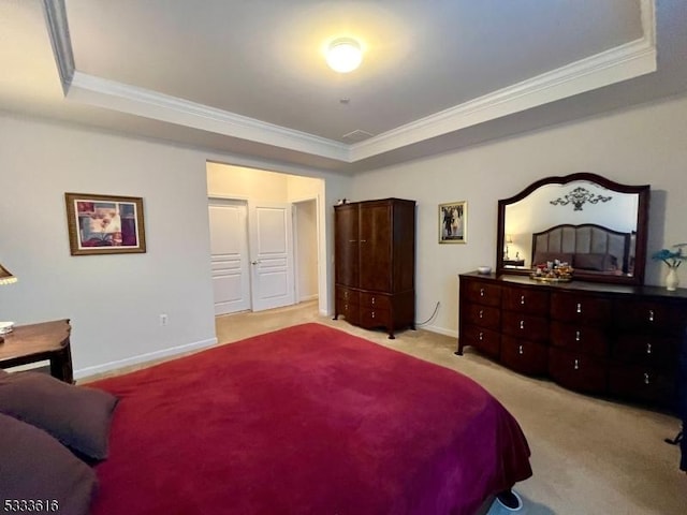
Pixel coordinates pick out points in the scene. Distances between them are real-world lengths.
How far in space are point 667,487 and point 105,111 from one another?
4546 mm

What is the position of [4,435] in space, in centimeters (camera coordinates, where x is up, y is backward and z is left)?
(-49, -84, 93)

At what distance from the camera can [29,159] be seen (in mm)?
2643

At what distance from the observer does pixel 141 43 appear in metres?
2.01

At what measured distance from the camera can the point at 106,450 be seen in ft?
3.51

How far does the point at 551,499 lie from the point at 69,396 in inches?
89.3

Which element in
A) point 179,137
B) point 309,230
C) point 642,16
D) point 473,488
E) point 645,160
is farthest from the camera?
point 309,230

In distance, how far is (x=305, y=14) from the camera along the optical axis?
5.84ft

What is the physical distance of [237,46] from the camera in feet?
6.73

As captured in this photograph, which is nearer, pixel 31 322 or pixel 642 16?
pixel 642 16

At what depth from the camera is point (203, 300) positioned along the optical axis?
366 cm

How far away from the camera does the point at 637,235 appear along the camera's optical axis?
2.58 m

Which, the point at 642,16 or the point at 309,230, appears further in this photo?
the point at 309,230

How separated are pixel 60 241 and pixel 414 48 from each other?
3.42 metres

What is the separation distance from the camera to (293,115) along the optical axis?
3.19 metres

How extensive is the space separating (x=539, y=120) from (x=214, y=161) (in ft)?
11.5

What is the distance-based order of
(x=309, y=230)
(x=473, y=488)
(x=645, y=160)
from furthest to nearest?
(x=309, y=230) → (x=645, y=160) → (x=473, y=488)

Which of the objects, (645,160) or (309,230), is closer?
(645,160)

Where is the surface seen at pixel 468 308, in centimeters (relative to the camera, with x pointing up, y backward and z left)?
(-55, -332, -136)

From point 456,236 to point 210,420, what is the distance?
3.43 metres

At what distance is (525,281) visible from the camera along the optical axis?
2889 mm

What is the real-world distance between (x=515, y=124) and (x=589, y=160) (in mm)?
739

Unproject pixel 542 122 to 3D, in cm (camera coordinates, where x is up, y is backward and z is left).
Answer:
(132, -299, -195)
